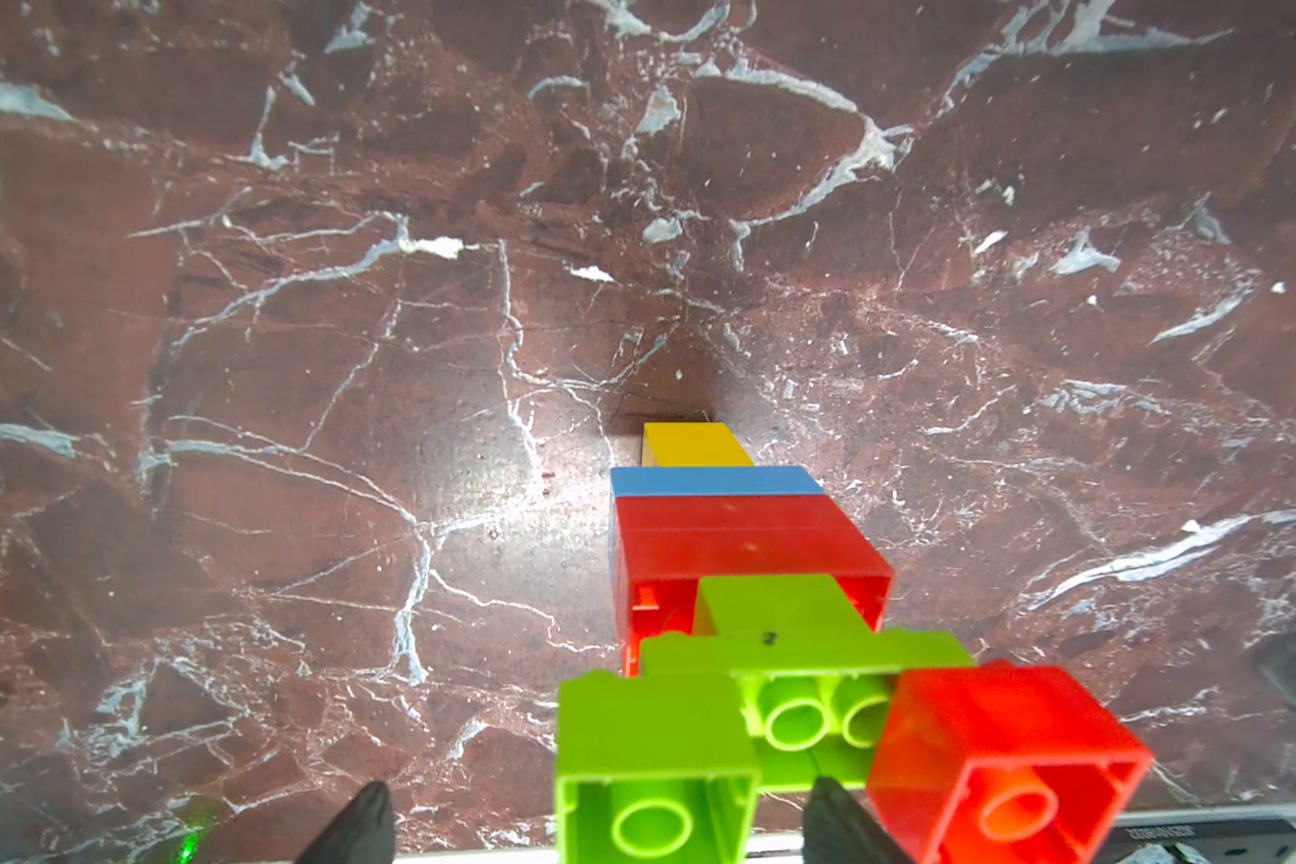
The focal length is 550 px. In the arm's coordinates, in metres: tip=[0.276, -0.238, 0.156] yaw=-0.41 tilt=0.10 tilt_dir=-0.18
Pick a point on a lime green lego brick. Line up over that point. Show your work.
Lime green lego brick: at (766, 602)
Going straight down, the gripper lands at: (599, 801)
Offset right in the picture: about 0.039 m
Offset up in the picture: about 0.015 m
Picture right, in the arm's axes = (cos(yaw), sin(yaw)) = (cos(-0.41), sin(-0.41)) = (0.917, -0.399)
Picture up, in the arm's axes = (-sin(yaw), cos(yaw)) = (0.399, 0.917)
Move = offset right * picture right + offset up * picture up = 0.039 * (0.917, -0.399) + 0.015 * (0.399, 0.917) = (0.042, -0.002) m
Goal = tip + move = (0.276, -0.238) + (0.042, -0.002) = (0.318, -0.240) m
Distance to move = sqrt(0.042^2 + (-0.002)^2) = 0.042 m
Lined up to begin with (within 0.02 m)? 0.042 >= 0.02, so no
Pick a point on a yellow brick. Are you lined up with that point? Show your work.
Yellow brick: at (679, 445)
Going straight down, the gripper lands at: (599, 801)
Offset right in the picture: about 0.040 m
Offset up in the picture: about 0.016 m
Picture right, in the arm's axes = (cos(yaw), sin(yaw)) = (cos(-0.41), sin(-0.41)) = (0.917, -0.399)
Picture up, in the arm's axes = (-sin(yaw), cos(yaw)) = (0.399, 0.917)
Move = offset right * picture right + offset up * picture up = 0.040 * (0.917, -0.399) + 0.016 * (0.399, 0.917) = (0.043, -0.001) m
Goal = tip + move = (0.276, -0.238) + (0.043, -0.001) = (0.319, -0.239) m
Distance to move = sqrt(0.043^2 + (-0.001)^2) = 0.043 m
Lined up (within 0.02 m)? 0.043 >= 0.02, so no
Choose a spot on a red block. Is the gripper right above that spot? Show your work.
Red block: at (1007, 766)
Going straight down, the gripper lands at: (599, 801)
Offset right in the picture: about 0.063 m
Offset up in the picture: about 0.012 m
Picture right, in the arm's axes = (cos(yaw), sin(yaw)) = (cos(-0.41), sin(-0.41)) = (0.917, -0.399)
Picture up, in the arm's axes = (-sin(yaw), cos(yaw)) = (0.399, 0.917)
Move = offset right * picture right + offset up * picture up = 0.063 * (0.917, -0.399) + 0.012 * (0.399, 0.917) = (0.063, -0.014) m
Goal = tip + move = (0.276, -0.238) + (0.063, -0.014) = (0.339, -0.252) m
Distance to move = sqrt(0.063^2 + (-0.014)^2) = 0.065 m
Lined up (within 0.02 m)? 0.065 >= 0.02, so no
